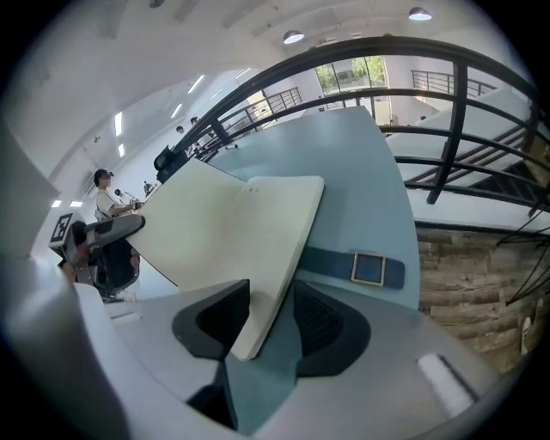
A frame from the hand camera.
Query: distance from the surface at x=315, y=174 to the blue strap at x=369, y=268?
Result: 14.9 centimetres.
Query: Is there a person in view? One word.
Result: Yes
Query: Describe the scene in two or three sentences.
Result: A gripper with two black fingers is over a blue-green table, next to an open notebook with blank pages and a dark blue strap with a gold-coloured buckle. Black metal railings run behind the table, and a person in a light top and dark cap is off to the left. The room is bright, with white walls and ceiling lights.
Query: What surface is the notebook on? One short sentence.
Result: It is on a blue-green tabletop.
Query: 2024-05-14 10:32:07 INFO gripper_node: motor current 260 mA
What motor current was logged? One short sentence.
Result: The logged motor current was 260 mA.
